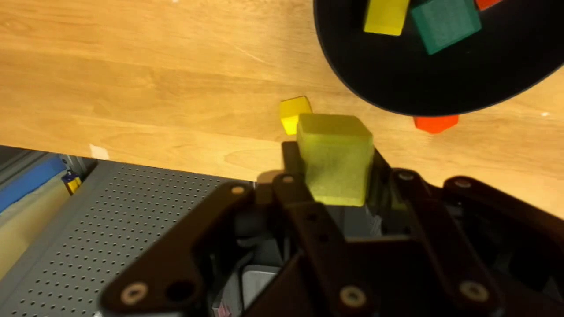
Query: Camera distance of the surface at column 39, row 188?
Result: 89.5cm
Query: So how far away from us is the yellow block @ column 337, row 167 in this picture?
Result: 14.2cm
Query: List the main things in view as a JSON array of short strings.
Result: ["robot gripper", "yellow blocks", "green block", "red blocks", "black round dish", "wooden table", "grey perforated surface"]
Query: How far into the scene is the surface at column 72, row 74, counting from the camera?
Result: 36.4cm
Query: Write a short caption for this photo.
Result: Gripper holding a block above a wooden table
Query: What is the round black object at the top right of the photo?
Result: It is a black dish or pan with coloured blocks in it.
